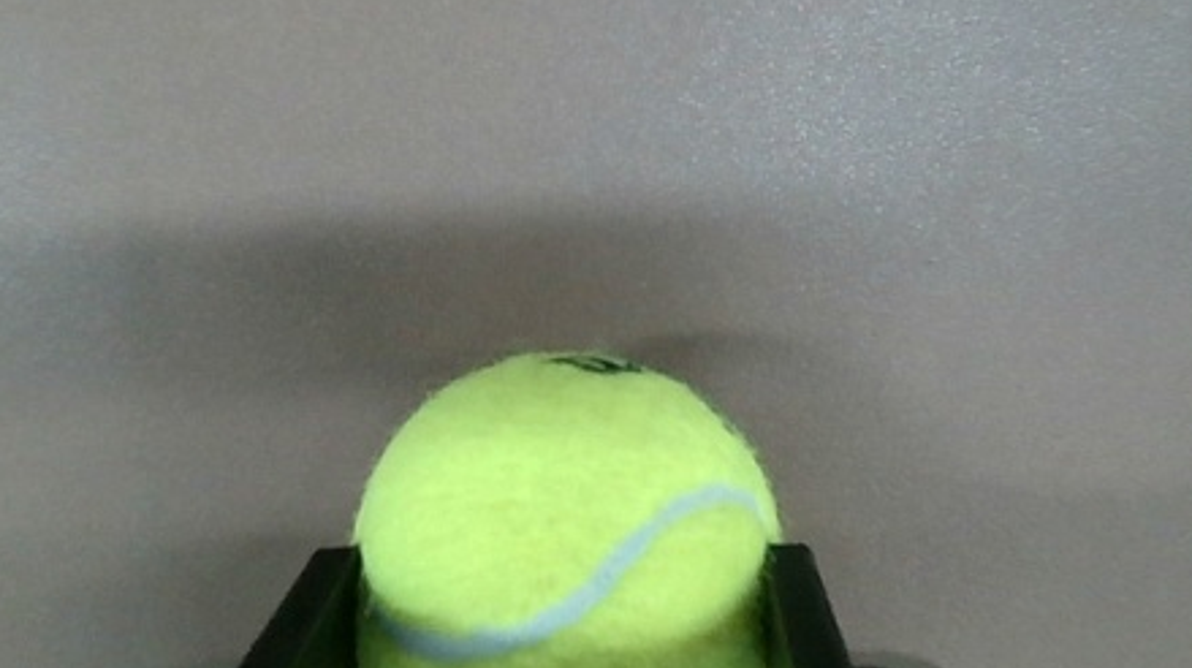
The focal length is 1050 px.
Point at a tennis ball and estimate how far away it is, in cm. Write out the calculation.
Location: (566, 530)
Opposite edges: (367, 596), (758, 596)
Size in pixels = 758 − 367 = 391 px
Real size ≈ 5.4 cm
Depth = focal length × real size ÷ size in pixels = 1050 × 5.4 ÷ 391 = 14.5 cm
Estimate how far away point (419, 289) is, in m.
0.193
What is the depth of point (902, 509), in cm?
19.1
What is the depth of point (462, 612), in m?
0.138
